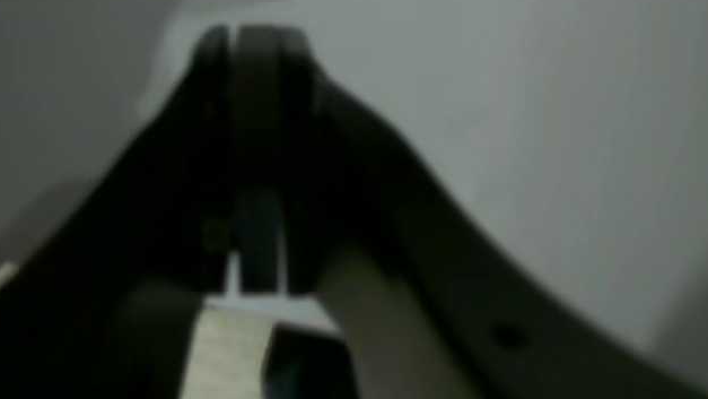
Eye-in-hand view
Q1. For my depth test, please say which of the surface at 674,318 and the surface at 543,124 is the farther object.
A1. That would be the surface at 674,318.

Q2. Looking at this photo, what's the depth of the surface at 385,33 (cm)? A rough figure will do.
A2. Depth: 19 centimeters.

Q3. Could you figure out which of the surface at 242,369 and the surface at 584,237 is farther away?
A3. The surface at 242,369 is the more distant one.

